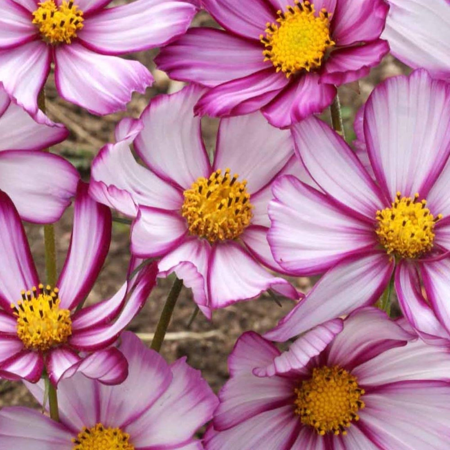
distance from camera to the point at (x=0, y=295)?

0.403 m, roughly.

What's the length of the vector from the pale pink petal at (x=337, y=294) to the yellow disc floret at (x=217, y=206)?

Close to 0.049 m.

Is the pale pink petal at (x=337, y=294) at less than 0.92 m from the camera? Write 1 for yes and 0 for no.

1

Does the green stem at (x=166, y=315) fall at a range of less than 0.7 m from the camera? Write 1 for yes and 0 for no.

1

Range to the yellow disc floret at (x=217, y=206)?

The camera is 0.405 m from the yellow disc floret at (x=217, y=206).

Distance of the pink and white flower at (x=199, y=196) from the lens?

0.409 m from the camera.

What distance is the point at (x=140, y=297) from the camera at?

It's roughly 0.366 m from the lens.

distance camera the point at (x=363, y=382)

The camera is 0.401 m from the point at (x=363, y=382).

